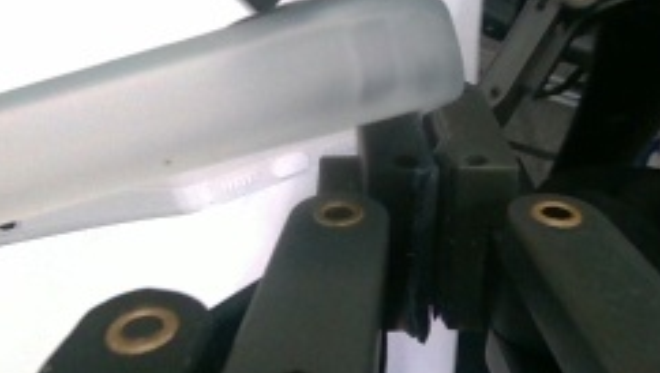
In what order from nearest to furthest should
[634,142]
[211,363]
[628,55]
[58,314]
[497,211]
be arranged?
[211,363] → [497,211] → [58,314] → [628,55] → [634,142]

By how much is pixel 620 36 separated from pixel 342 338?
1.318 ft

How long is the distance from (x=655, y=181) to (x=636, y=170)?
1.7 cm

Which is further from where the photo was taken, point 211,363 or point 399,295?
point 399,295

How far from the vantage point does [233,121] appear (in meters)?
0.086

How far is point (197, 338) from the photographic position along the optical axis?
6.3cm

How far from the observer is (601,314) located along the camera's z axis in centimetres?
6.1

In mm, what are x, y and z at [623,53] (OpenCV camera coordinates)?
(205, -94, 397)

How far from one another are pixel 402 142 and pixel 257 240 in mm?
187

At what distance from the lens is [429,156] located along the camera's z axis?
93 millimetres

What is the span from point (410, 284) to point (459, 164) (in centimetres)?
2.0

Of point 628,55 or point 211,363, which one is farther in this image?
point 628,55

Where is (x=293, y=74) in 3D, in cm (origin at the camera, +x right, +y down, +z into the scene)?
(-0.5, -1.6, 8.4)

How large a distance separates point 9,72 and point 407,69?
10.79 inches

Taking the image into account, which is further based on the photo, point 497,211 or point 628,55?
point 628,55

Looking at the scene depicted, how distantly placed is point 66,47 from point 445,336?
0.241 meters

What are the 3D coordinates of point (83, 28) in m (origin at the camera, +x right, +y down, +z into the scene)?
(-0.132, -0.085, 0.326)

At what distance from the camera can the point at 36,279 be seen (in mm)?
244

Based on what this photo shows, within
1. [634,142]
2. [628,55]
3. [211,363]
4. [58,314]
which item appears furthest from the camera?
[634,142]

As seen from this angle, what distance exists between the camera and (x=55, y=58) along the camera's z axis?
0.310m

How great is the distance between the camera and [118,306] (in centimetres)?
6.8

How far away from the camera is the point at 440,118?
0.104m

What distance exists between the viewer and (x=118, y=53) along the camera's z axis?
32.1cm
